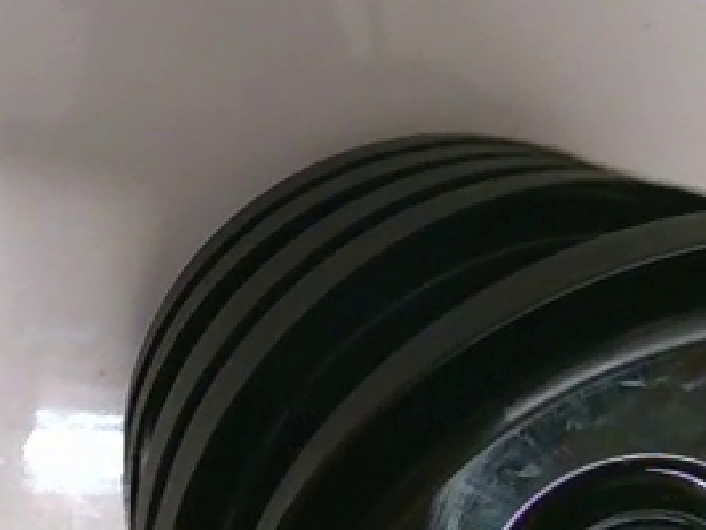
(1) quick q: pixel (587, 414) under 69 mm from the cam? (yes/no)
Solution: no
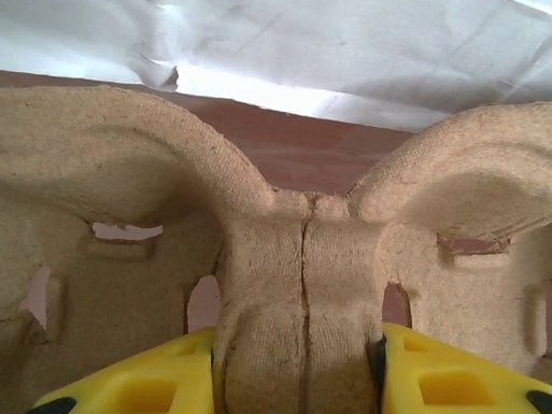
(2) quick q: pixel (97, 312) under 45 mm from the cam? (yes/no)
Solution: no
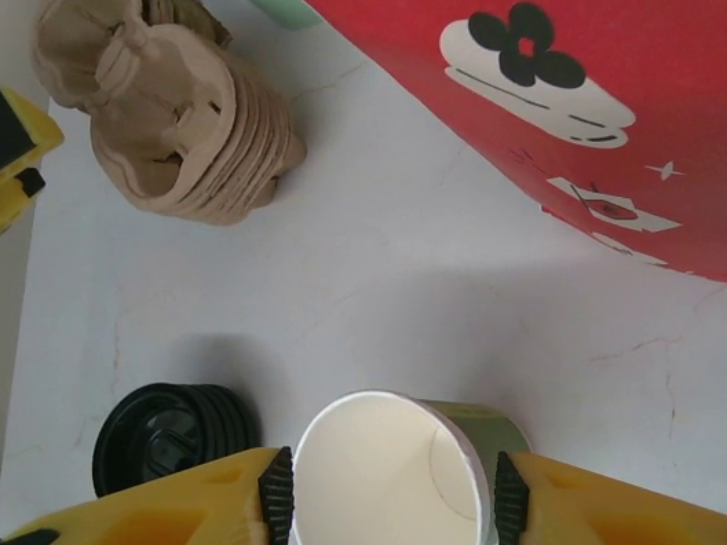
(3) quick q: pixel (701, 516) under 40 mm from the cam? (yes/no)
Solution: no
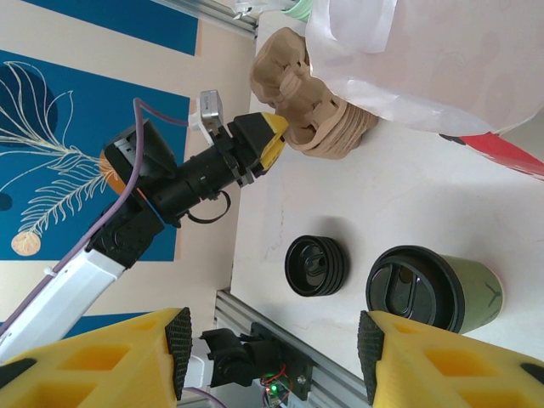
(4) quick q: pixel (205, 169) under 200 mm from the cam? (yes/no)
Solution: no
